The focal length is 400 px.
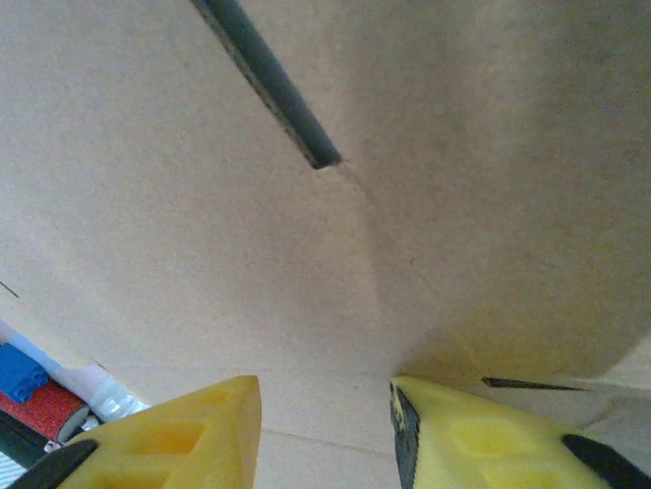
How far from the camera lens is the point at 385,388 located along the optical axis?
10.0cm

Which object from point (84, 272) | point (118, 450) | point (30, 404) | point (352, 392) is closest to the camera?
point (118, 450)

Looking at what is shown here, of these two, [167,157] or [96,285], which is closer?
[167,157]

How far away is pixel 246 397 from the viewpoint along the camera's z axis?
0.262 ft

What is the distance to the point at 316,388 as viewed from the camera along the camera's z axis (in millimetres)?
116

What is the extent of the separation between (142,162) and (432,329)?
66 mm

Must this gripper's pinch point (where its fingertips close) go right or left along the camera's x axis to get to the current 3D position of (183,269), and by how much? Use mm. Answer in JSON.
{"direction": "left", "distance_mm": 37}

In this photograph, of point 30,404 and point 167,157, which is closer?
point 167,157

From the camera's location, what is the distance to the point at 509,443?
0.068m

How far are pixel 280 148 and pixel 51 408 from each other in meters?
0.426

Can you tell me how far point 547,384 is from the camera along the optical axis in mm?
72

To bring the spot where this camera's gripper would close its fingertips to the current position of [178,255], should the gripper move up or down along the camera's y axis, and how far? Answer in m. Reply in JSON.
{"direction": "up", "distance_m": 0.033}

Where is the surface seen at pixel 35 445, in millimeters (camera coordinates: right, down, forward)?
(-273, 191, 379)

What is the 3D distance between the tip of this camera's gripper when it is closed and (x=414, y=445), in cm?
2.4

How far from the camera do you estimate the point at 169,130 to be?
0.070 meters

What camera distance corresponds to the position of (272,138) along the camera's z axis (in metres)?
0.062

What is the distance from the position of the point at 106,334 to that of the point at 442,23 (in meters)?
0.185

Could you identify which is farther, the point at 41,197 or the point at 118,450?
the point at 41,197

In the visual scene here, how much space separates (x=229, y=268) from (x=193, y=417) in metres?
0.033

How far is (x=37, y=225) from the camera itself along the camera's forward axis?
132 millimetres

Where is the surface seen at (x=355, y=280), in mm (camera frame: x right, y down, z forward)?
(7, 7, 77)

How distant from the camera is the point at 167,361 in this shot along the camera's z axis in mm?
166

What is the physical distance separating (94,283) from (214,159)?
0.101 metres

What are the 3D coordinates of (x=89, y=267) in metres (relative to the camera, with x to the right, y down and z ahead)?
(-0.080, 0.007, 0.136)

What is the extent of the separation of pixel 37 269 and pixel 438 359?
0.164m

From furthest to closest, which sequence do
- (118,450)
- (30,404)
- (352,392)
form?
1. (30,404)
2. (352,392)
3. (118,450)

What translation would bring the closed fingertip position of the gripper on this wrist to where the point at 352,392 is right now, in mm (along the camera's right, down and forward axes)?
(7, 5, 15)
